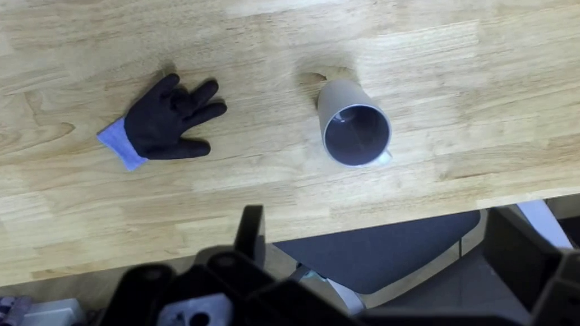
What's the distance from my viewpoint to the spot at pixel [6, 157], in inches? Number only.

25

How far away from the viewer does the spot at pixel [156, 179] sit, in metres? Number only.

0.65

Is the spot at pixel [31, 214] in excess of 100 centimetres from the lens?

Nope.

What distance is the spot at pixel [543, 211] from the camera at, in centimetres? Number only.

76

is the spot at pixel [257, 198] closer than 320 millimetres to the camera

Nope.

